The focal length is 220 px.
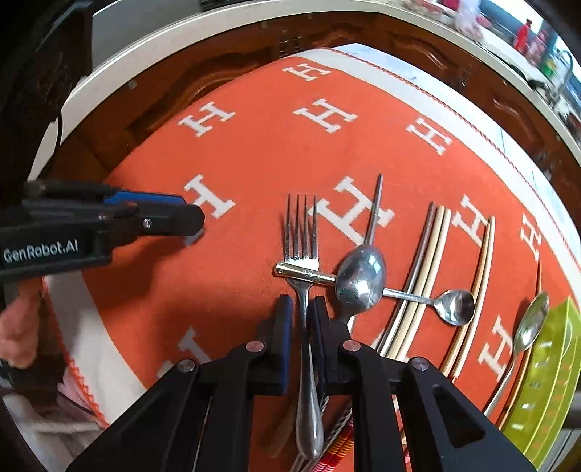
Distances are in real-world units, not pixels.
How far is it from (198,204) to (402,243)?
148mm

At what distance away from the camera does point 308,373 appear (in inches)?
4.22

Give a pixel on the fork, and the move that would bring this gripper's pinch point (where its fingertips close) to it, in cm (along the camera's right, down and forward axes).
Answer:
(304, 297), offset (0.1, -0.8, -0.2)

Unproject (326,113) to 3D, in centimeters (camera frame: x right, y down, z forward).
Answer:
(2.5, -13.2, 18.7)

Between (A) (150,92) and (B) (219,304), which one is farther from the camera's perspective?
(A) (150,92)

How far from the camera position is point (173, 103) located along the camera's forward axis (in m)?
0.241

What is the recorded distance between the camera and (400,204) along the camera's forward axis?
15.4cm

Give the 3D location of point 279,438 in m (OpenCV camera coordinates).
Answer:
(-0.012, 0.113, 0.098)

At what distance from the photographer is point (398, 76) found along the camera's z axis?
23.6 cm

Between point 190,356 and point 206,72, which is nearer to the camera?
point 190,356

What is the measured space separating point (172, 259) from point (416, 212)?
0.180m

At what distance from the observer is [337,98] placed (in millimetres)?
199

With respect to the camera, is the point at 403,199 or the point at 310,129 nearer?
the point at 403,199

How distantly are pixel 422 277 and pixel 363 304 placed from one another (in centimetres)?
4.9

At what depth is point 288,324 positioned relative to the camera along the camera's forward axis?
0.096 metres

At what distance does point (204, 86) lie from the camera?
263 millimetres

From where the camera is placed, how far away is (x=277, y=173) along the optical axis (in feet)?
0.523

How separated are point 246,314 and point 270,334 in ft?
0.133
